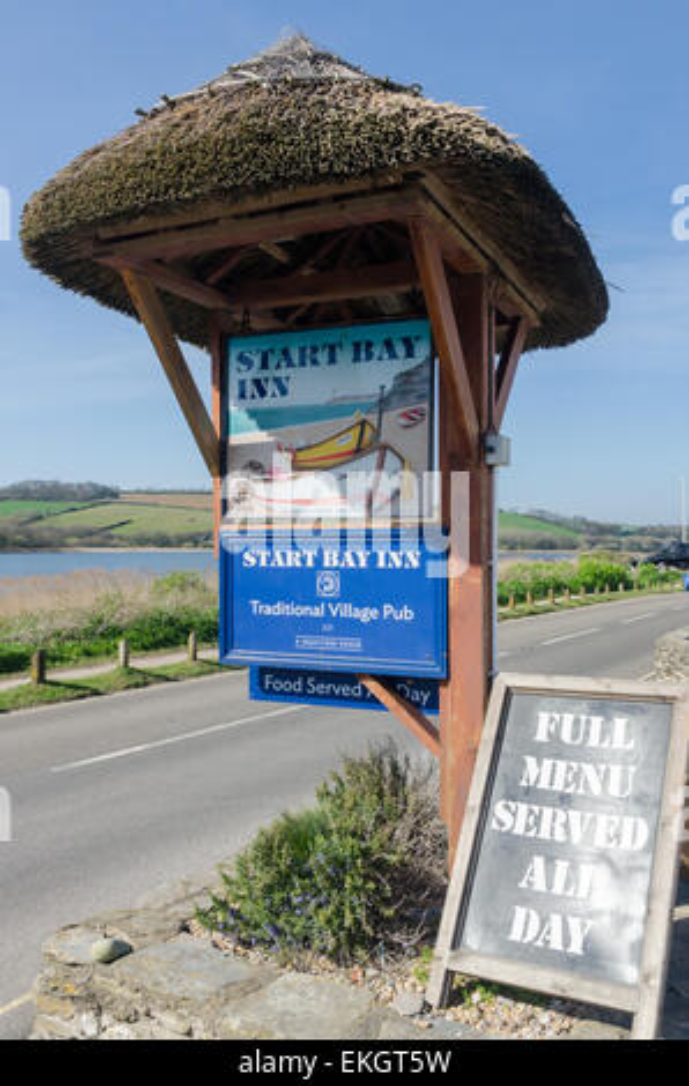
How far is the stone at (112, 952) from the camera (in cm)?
394.7
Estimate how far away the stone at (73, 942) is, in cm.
411.7
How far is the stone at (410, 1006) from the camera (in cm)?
363.7
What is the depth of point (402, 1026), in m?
3.32
